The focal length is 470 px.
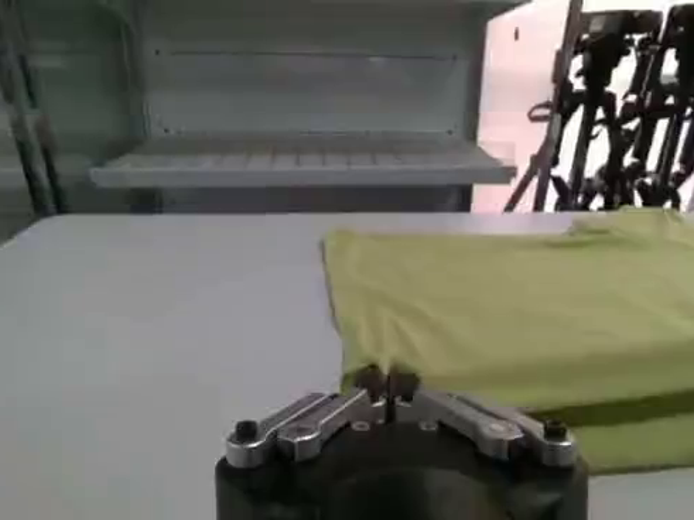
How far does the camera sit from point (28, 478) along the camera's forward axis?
20.9 centimetres

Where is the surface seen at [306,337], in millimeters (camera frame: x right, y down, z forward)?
(-27, 52, 314)

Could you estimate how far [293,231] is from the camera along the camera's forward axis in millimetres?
493

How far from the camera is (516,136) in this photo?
1.386 metres

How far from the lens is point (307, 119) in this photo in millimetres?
1305

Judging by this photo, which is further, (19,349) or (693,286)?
(693,286)

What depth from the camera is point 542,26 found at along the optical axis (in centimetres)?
131.0

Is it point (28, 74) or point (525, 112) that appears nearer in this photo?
point (28, 74)

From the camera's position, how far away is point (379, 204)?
1.376 m

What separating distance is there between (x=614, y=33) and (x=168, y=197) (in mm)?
1186

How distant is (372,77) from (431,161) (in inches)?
14.66

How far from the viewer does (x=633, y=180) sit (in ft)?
3.927

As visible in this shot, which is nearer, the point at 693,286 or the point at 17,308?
the point at 17,308

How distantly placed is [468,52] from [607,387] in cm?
120.5

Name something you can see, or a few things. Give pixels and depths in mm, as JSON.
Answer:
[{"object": "shirt", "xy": [568, 311], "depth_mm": 347}]

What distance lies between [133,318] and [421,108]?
1.151 m

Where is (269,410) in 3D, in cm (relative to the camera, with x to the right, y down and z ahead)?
(-4.1, 8.0, 24.9)

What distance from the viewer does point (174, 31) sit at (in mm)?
1198
